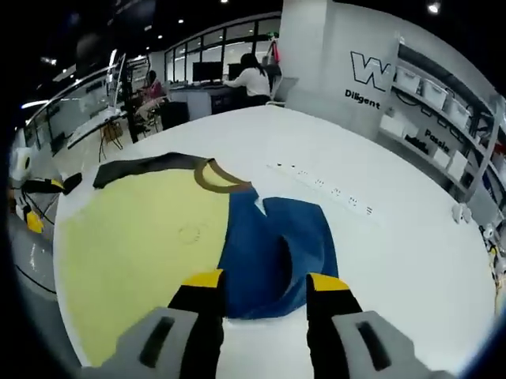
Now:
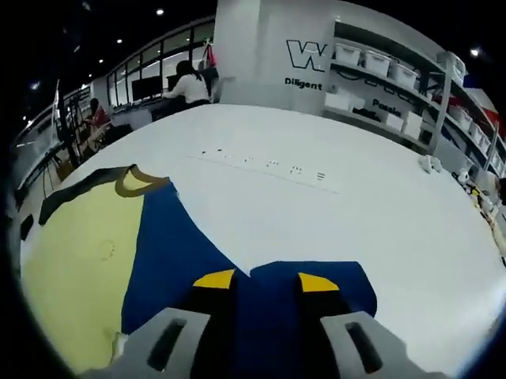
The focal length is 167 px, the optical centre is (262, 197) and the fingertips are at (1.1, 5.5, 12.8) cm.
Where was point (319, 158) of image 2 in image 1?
[371, 192]
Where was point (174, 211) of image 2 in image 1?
[259, 216]
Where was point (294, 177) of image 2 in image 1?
[350, 207]
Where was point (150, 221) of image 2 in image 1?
[237, 221]
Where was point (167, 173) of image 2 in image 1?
[247, 177]
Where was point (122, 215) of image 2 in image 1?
[206, 207]
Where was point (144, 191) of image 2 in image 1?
[229, 190]
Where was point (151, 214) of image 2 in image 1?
[238, 214]
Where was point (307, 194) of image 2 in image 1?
[358, 225]
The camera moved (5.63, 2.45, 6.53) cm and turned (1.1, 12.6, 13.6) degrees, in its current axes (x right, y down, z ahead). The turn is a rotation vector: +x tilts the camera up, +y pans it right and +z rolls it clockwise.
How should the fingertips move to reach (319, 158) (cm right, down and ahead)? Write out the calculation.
Match in image 1: (371, 192)
Lens distortion: too large to triangulate
Depth by eye ~ 32.9 cm
Right of the camera ~ 11.9 cm
Down from the camera ~ -8.3 cm
From the fingertips = (right, down, depth) - fingertips = (11.9, -8.3, 32.9) - (1.1, 5.5, 12.8) = (10.8, -13.8, 20.1) cm
Would the fingertips close on that exact spot? no
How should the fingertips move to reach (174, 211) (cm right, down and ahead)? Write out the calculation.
Match in image 1: (259, 216)
Lens distortion: too large to triangulate
Depth by eye ~ 18.4 cm
Right of the camera ~ -10.9 cm
Down from the camera ~ 1.7 cm
From the fingertips = (right, down, depth) - fingertips = (-10.9, 1.7, 18.4) - (1.1, 5.5, 12.8) = (-12.0, -3.8, 5.6) cm
Would the fingertips close on that exact spot? no
